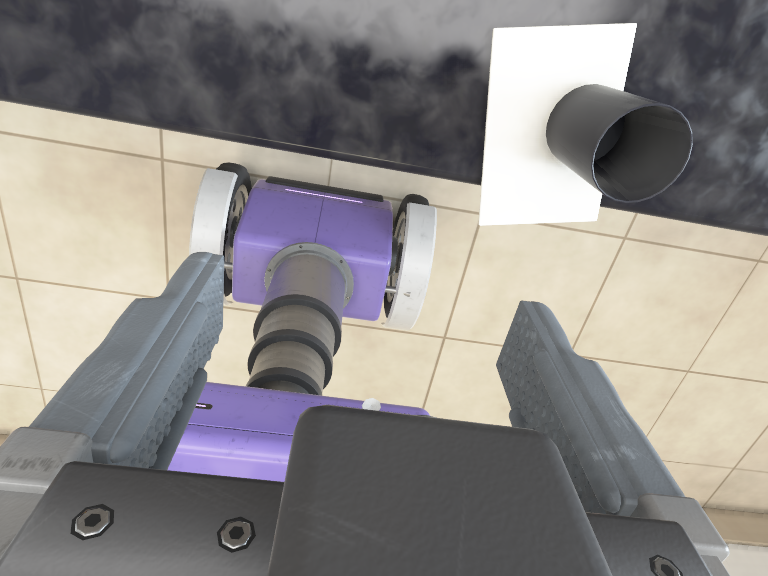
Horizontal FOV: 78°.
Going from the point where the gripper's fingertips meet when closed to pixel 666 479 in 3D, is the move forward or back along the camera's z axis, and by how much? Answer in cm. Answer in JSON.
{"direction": "back", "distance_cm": 6.0}

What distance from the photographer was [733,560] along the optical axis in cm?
189.8

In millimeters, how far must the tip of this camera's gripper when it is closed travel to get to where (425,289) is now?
946

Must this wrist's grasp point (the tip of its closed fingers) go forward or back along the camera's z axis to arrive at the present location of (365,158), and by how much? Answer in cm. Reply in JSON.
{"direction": "forward", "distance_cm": 40.5}

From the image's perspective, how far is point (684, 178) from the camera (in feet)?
1.913

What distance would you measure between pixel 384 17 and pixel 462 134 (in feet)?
0.486

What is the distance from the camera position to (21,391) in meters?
1.679

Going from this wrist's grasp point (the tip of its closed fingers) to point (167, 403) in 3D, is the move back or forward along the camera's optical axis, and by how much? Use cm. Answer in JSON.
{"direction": "back", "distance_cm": 5.0}

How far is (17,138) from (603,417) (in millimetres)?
1584

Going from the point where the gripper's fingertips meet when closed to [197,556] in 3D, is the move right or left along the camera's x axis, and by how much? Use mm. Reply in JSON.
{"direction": "left", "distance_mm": 18}

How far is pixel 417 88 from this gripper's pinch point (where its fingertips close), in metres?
0.434

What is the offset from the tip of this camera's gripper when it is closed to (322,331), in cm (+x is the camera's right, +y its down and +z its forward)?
(-10.2, 6.7, 66.8)

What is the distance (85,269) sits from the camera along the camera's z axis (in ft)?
4.748

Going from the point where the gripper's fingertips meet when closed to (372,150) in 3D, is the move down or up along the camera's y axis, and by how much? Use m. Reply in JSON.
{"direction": "up", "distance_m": 0.169}

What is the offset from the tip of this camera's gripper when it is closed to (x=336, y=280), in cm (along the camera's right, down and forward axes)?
(-9.4, -2.4, 82.6)

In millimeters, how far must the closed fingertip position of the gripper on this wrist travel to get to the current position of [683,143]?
420

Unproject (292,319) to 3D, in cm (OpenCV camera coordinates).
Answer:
(-15.6, 5.4, 81.3)

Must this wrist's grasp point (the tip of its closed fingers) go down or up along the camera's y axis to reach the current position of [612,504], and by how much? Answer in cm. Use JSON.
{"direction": "down", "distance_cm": 3.4}

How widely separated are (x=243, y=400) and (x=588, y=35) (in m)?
0.535

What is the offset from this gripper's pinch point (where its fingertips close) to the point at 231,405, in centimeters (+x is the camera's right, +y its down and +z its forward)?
(-15.9, 11.8, 35.4)
